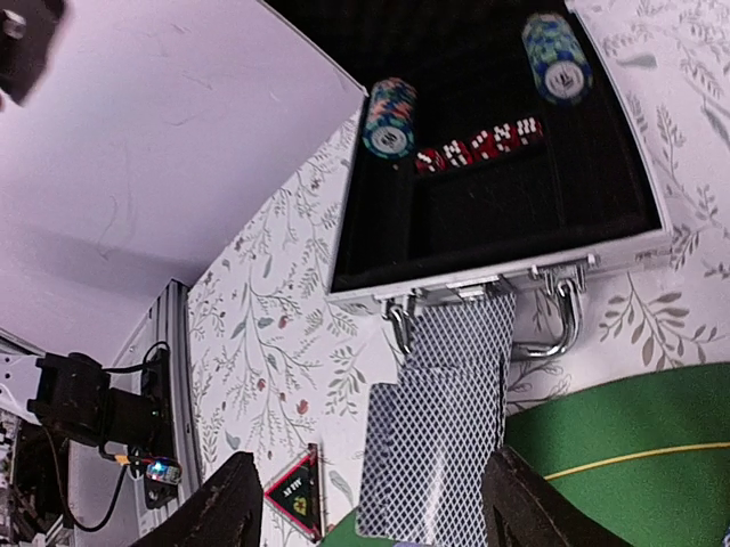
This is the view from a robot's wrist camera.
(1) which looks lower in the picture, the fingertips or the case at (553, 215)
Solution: the fingertips
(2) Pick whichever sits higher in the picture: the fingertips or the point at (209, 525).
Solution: the fingertips
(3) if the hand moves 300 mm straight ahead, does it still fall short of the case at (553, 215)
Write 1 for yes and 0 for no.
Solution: 0
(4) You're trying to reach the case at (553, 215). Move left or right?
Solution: right
